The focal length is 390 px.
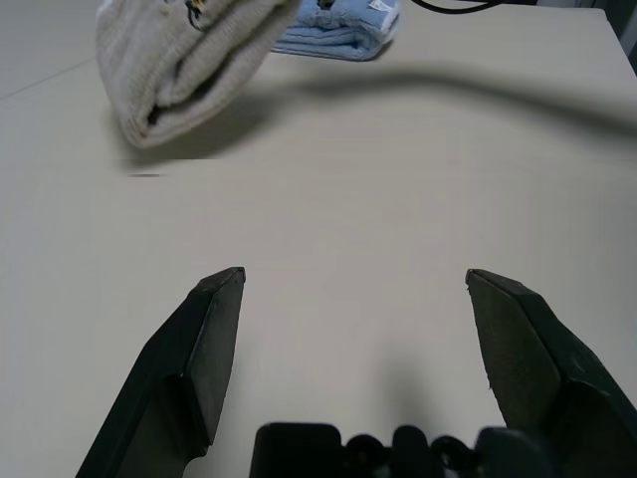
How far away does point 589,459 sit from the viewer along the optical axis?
70mm

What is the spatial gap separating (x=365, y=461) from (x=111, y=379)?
0.15m

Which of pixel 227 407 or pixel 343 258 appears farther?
pixel 343 258

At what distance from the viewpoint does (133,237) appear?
245 millimetres

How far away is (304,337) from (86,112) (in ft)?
1.11

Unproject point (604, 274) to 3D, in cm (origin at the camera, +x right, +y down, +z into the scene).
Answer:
(16.1, 1.8, 21.9)

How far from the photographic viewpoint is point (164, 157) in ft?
1.03

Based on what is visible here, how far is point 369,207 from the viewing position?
0.26 metres

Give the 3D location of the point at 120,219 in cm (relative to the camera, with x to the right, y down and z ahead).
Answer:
(-13.0, -1.5, 25.7)

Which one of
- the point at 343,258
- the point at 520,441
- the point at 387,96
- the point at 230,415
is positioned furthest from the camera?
the point at 387,96

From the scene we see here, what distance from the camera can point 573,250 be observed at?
0.762 ft

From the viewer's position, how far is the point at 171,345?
79 millimetres

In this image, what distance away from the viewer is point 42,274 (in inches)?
8.78

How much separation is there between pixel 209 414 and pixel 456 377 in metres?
0.13

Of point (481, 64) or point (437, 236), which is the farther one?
point (481, 64)

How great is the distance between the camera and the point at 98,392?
0.17m

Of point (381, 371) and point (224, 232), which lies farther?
point (224, 232)

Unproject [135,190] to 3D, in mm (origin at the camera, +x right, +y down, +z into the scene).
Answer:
(-132, -37, 282)

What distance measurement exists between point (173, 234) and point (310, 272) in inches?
3.65

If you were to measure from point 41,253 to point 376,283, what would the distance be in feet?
0.66

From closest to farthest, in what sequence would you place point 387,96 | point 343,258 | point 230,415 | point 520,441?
point 520,441 → point 230,415 → point 343,258 → point 387,96

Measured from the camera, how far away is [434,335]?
0.627 feet

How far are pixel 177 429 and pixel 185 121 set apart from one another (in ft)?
0.84
